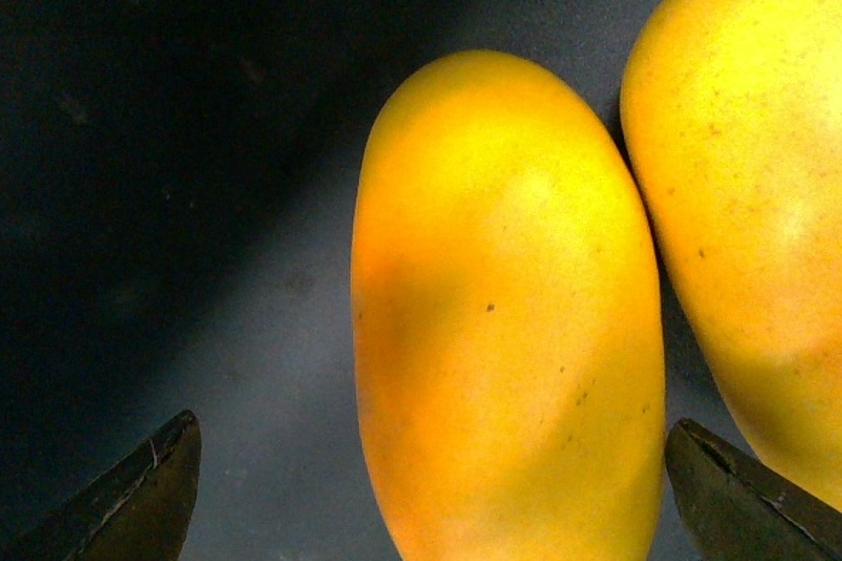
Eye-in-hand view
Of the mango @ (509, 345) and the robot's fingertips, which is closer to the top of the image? the mango @ (509, 345)
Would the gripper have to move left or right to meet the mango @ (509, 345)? right
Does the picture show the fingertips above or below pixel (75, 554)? above
